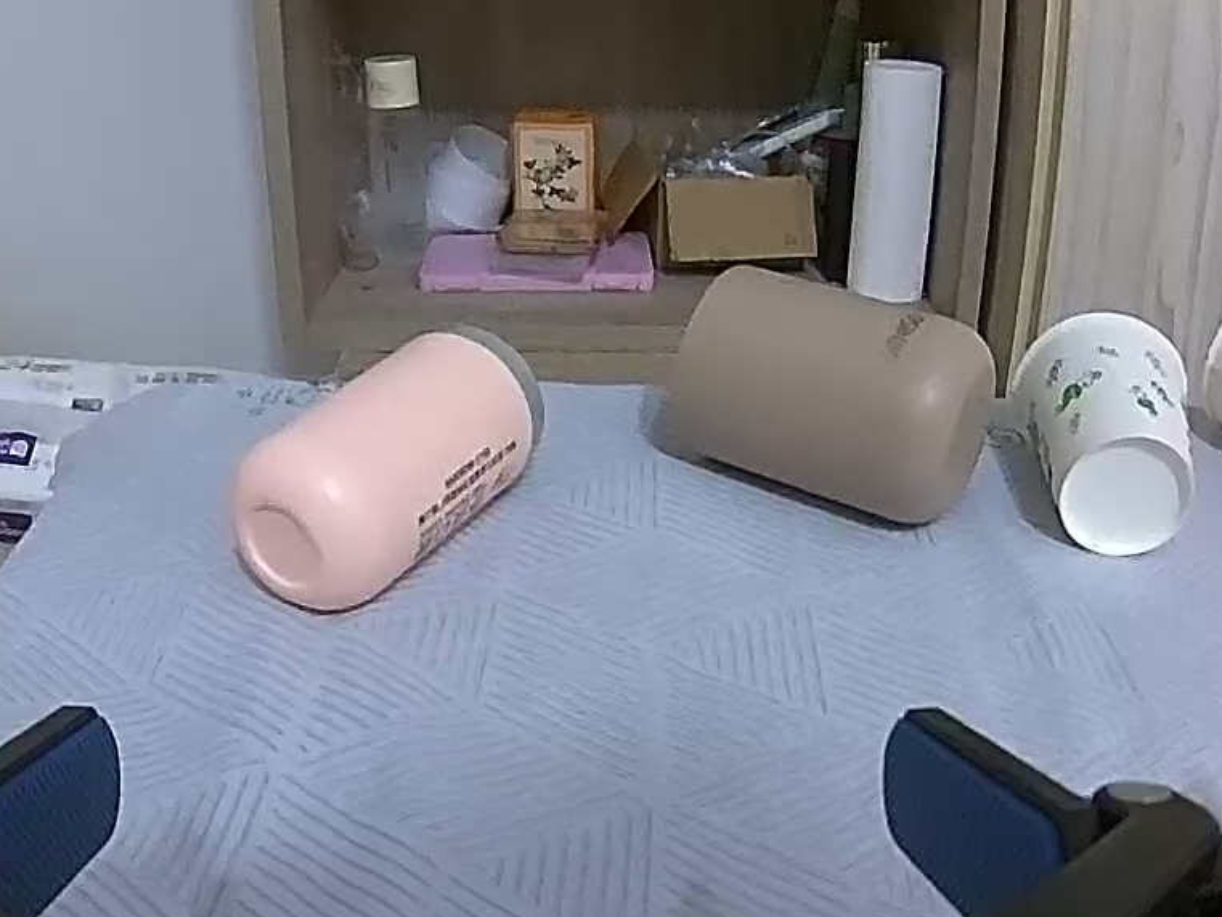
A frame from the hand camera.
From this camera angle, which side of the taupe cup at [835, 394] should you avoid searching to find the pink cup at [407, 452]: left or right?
right
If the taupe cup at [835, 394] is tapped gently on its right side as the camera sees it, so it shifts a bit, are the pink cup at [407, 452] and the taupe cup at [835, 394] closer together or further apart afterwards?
closer together
